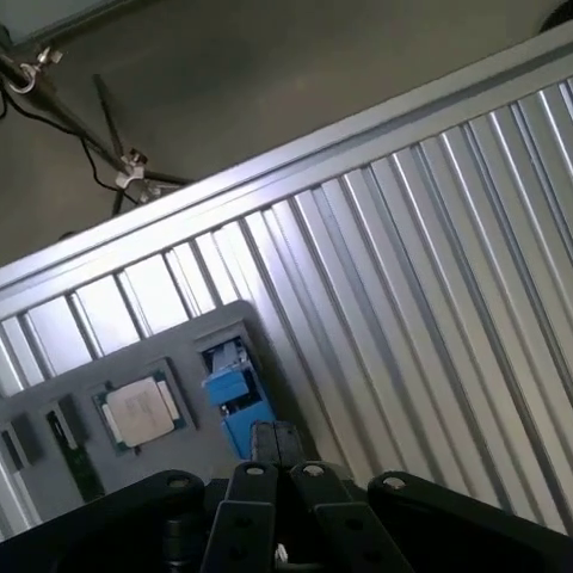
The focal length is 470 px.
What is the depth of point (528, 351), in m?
0.351
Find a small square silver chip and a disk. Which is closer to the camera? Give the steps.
Small square silver chip: at (139, 412), depth ≈ 33.2 cm
Disk: at (230, 399), depth ≈ 18.8 cm
Compare the depths: 18.8 < 33.2
Answer: disk
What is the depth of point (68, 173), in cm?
116.7
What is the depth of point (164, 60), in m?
1.147
